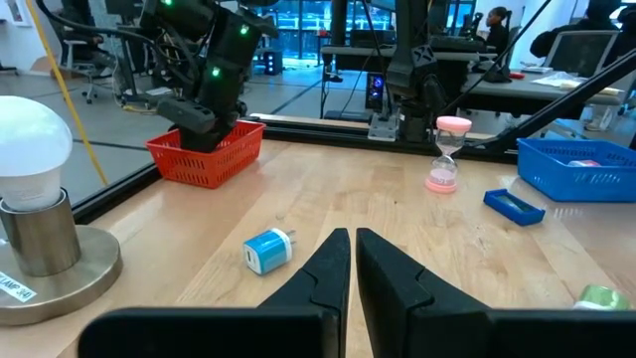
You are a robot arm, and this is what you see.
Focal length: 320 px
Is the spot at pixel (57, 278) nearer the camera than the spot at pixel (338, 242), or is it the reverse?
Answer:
the spot at pixel (338, 242)
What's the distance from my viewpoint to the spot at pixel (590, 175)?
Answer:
It's about 41 cm away.
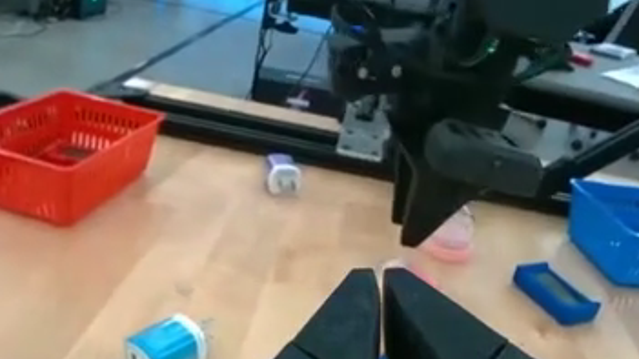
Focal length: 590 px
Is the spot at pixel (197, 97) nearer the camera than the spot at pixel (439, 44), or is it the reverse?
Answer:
the spot at pixel (439, 44)
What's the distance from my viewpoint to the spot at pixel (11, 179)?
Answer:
It's about 44 cm away.
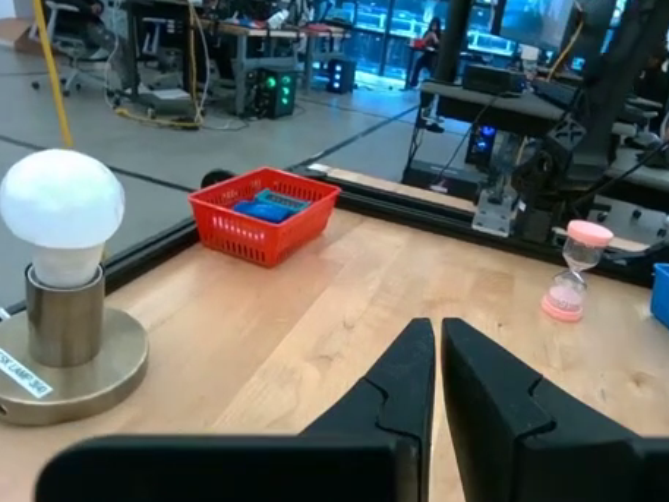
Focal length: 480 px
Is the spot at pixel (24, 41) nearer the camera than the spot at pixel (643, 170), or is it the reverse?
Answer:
the spot at pixel (643, 170)
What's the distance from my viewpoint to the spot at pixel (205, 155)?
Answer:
It's about 348 cm away.
